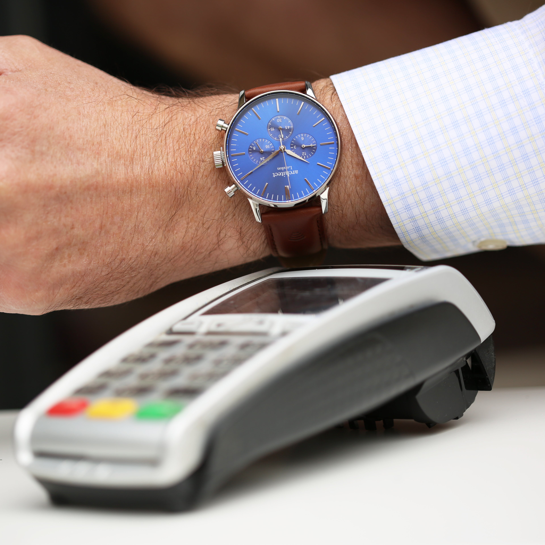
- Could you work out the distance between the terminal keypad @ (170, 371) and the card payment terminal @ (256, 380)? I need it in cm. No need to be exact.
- Just about 3 cm.
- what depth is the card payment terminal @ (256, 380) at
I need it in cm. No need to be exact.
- Approximately 20 cm.
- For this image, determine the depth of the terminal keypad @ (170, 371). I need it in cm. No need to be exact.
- 21 cm, roughly.
